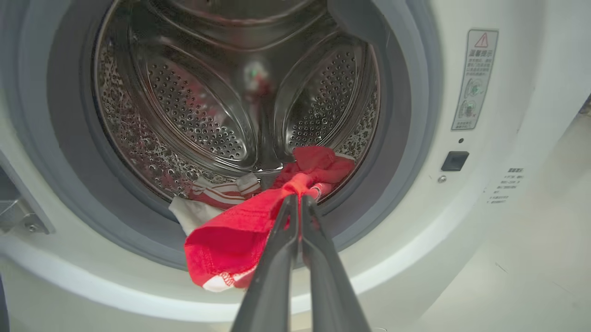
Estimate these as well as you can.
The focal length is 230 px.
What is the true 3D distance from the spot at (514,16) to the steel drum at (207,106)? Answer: roughly 0.475 metres
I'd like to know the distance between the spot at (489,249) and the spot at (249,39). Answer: roughly 0.935 metres
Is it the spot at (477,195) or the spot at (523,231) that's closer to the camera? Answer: the spot at (477,195)
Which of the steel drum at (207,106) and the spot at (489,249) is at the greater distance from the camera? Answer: the spot at (489,249)
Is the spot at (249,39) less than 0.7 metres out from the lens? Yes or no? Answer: yes
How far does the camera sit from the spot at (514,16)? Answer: roughly 0.140 metres
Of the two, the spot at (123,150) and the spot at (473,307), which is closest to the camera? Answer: the spot at (123,150)
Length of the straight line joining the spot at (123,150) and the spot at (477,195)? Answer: roughly 0.380 metres
